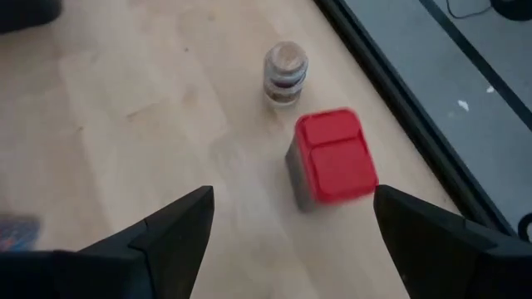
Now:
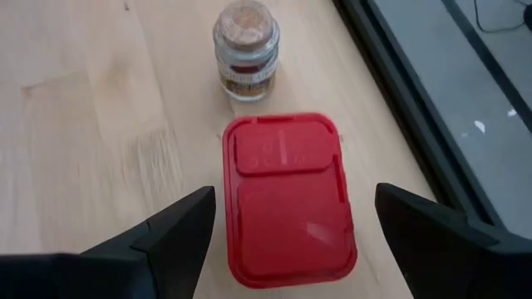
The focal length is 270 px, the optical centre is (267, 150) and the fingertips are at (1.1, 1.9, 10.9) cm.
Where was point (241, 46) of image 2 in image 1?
[286, 72]
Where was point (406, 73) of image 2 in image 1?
[387, 68]
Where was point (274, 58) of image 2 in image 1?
[304, 76]
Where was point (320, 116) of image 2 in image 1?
[348, 109]
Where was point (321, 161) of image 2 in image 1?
[353, 133]
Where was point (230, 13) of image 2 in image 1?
[276, 52]
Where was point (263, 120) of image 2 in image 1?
[314, 115]
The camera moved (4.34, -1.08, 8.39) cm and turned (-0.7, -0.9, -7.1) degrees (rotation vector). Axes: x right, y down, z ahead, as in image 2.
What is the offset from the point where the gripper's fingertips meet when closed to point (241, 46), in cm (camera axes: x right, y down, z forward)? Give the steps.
Same point in image 1: (286, 72)
Lens distortion: small
With the camera's turn undone = (286, 72) rotated by (0.7, 0.9, 7.1) degrees = (300, 72)
Parallax in x = 300 - 241 = 59 px
Pixels from centre = 300 - 267 = 33 px
Depth = (focal length * move right - pixels from centre * move ahead) / parallax = (270 * 4.34 - 33 * 8.39) / 59 = (1171.8 - 276.87) / 59 = 894.93 / 59 = 15.2 cm
Right of the camera = (x - centre x) * depth / focal length = (241 - 267) * 15.2 / 270 = -1.5 cm
Down from the camera = (y - centre y) * depth / focal length = (46 - 150) * 15.2 / 270 = -5.9 cm
From the fingertips = (right, down, depth) - fingertips = (-1.5, -5.9, 15.2) - (1.1, 1.9, 10.9) = (-2.6, -7.8, 4.3) cm
Would the fingertips close on that exact spot? no
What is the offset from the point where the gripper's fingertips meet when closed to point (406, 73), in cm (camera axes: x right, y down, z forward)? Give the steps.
Same point in image 1: (387, 68)
Lens distortion: small
With the camera's turn undone = (387, 68) rotated by (0.7, 0.9, 7.1) degrees = (402, 80)
Parallax in y = 80 - 73 = 7 px, too small to triangulate
Estimated depth: about 19.4 cm
Right of the camera: about 10.2 cm
Down from the camera: about -5.6 cm
From the fingertips = (right, down, depth) - fingertips = (10.2, -5.6, 19.4) - (1.1, 1.9, 10.9) = (9.1, -7.5, 8.5) cm
Would the fingertips close on that exact spot? no
